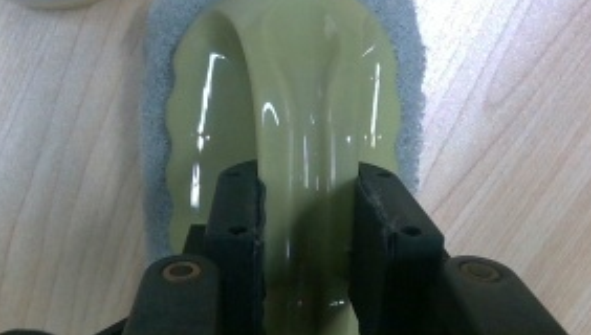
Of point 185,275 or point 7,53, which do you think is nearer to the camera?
point 185,275

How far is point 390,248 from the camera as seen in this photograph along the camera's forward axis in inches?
3.05

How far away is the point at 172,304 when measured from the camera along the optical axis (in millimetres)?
63

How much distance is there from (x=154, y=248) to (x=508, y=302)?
0.371 ft

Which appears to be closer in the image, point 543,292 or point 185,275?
point 185,275

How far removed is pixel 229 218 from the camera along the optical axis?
0.263 feet

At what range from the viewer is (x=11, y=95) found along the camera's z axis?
5.30 inches

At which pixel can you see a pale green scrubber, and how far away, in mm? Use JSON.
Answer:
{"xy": [290, 93], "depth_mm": 96}

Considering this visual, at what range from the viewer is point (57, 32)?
0.436 ft

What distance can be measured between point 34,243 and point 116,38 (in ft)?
0.238

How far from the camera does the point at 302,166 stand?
0.313 ft

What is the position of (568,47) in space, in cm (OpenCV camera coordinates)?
(8.8, -3.9, 15.4)

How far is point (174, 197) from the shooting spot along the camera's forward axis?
12.5cm

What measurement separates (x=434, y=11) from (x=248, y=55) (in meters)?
0.077

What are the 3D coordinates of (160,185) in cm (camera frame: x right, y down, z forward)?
(-4.3, 0.6, 14.2)

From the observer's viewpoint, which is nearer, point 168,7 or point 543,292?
point 168,7

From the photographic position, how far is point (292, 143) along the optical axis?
0.095 m

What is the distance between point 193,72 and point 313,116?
1.38 inches
